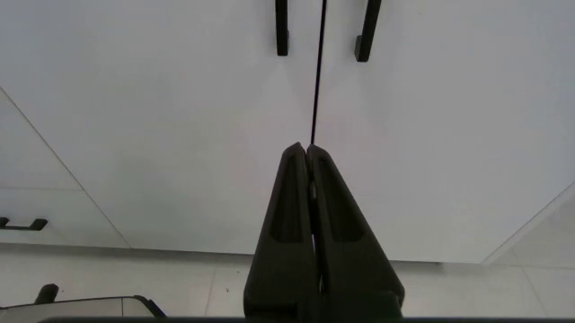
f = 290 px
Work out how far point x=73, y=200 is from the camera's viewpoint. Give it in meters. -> Looks like 0.538 meters.
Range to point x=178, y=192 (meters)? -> The camera is 0.506 meters from point x=178, y=192.
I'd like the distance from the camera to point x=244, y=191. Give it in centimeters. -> Roughly 49.8 centimeters from the viewpoint.
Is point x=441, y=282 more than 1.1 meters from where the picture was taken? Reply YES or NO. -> NO
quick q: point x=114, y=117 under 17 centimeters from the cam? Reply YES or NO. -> NO
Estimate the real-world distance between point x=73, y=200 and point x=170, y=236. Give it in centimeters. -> Best guess: 19.9 centimeters.
